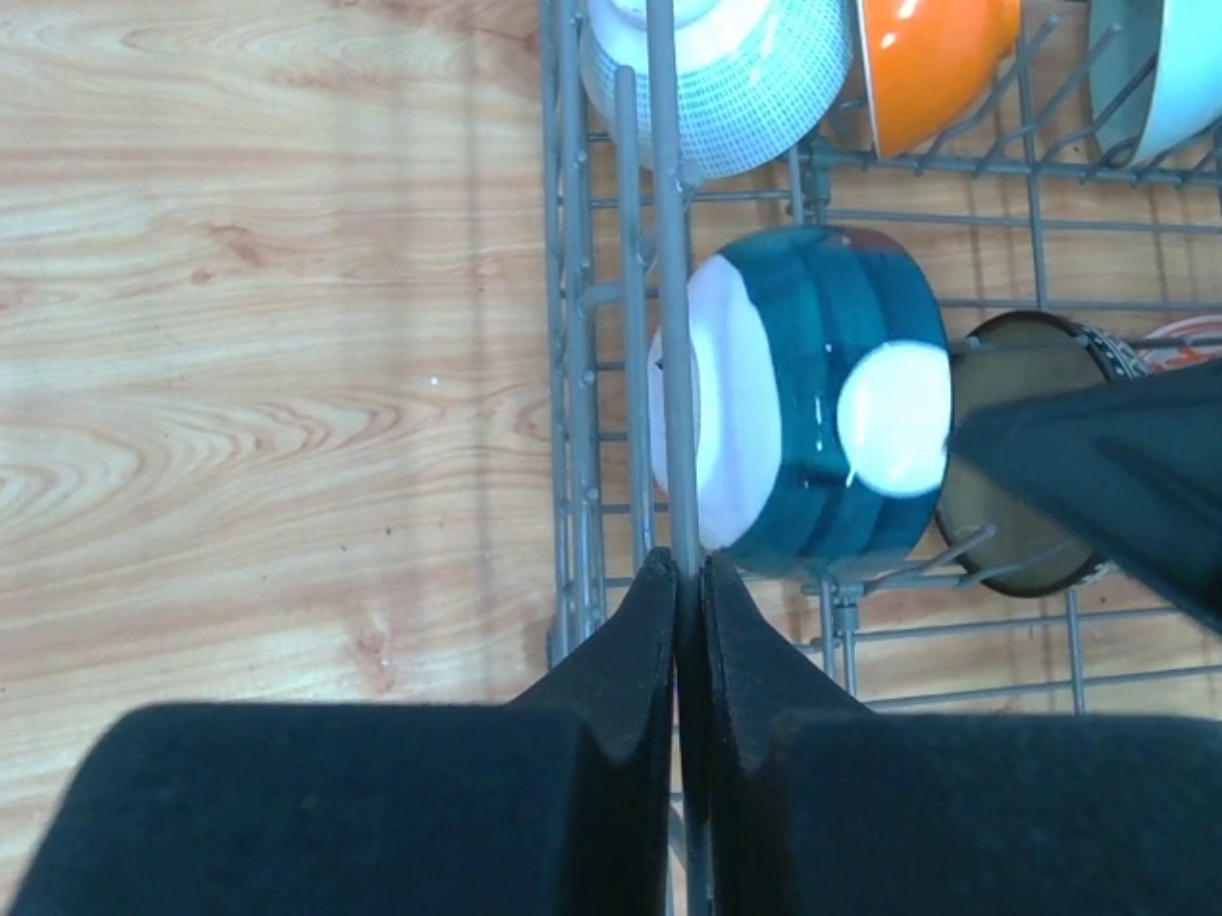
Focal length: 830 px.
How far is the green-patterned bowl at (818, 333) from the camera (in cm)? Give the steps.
Physical size ≈ 10.0 cm
Edge pixels: (814, 228), (831, 576)
Size in pixels = √((831 − 814)² + (576 − 228)²) = 348 px
Depth = focal length × physical size / size in pixels = 830 × 10.0 / 348 = 23.9 cm
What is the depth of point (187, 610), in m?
0.327
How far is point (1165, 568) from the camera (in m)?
0.210
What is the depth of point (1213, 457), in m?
0.200
